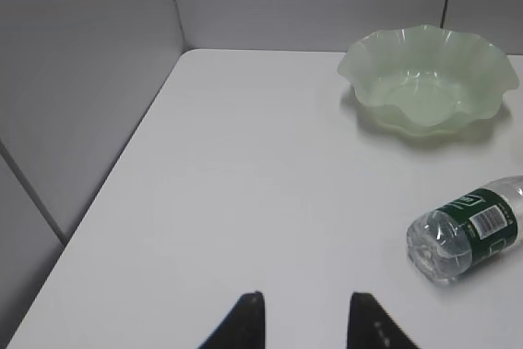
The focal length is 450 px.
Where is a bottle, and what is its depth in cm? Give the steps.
Position in the image: (454, 237)
Edges: (476, 189), (508, 245)
Apparent size = sqrt((508 - 476)^2 + (245 - 189)^2) = 64 px
Real size ≈ 5.6 cm
Distance from the camera = focal length * real size / apparent size = 450 * 5.6 / 64 = 39.4 cm
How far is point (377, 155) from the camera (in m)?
0.53
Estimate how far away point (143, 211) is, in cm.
48.5
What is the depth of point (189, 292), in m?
0.41
